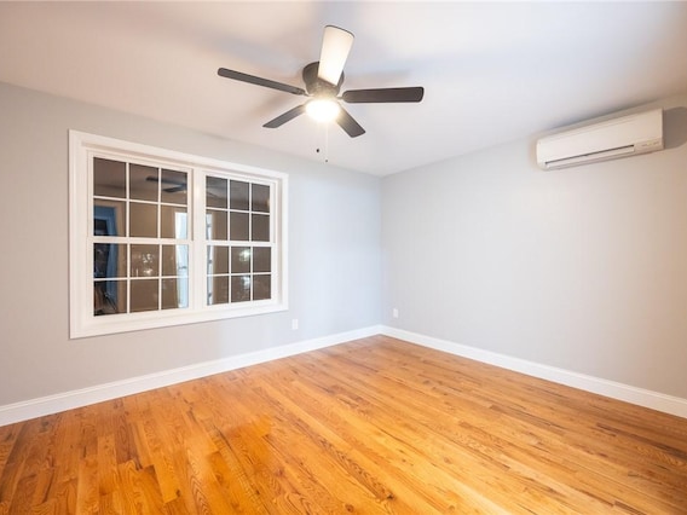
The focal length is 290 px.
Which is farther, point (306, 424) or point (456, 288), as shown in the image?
point (456, 288)

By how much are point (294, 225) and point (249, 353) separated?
5.39 feet

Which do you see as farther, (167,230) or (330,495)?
(167,230)

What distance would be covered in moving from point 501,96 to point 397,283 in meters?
2.78

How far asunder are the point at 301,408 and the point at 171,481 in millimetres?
1019

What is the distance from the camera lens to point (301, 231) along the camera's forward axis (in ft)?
12.6

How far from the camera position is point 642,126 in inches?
93.8

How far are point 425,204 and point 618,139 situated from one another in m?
2.03

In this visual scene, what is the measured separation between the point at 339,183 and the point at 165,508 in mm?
3732

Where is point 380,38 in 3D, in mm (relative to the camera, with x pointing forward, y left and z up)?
(1745, -218, 1305)

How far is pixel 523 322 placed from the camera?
10.6 feet

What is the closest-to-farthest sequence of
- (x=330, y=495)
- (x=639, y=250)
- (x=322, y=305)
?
1. (x=330, y=495)
2. (x=639, y=250)
3. (x=322, y=305)

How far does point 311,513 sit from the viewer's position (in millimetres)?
1441

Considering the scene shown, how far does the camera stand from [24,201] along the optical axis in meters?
2.19

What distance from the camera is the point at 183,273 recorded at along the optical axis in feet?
10.1

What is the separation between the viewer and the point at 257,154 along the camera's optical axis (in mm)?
3430

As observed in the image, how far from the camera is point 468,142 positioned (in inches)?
131

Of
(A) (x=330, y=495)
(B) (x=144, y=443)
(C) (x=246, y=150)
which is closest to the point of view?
(A) (x=330, y=495)

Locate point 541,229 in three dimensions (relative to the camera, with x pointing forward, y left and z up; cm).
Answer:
(309, -205, 30)

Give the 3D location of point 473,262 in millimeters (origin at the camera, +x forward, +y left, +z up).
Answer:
(3639, -1597, -67)

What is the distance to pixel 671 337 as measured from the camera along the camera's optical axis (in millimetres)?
2395

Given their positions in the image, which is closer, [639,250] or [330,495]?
[330,495]

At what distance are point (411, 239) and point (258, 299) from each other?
2321mm
